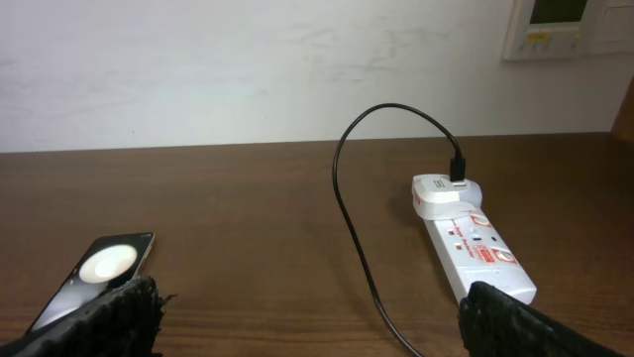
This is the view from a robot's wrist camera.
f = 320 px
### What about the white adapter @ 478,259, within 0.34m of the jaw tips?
Yep

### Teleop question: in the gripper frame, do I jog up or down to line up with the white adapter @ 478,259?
Down

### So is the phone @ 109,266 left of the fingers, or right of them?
Left

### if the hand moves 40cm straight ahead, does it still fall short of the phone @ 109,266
Nope

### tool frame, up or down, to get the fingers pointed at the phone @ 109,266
Down

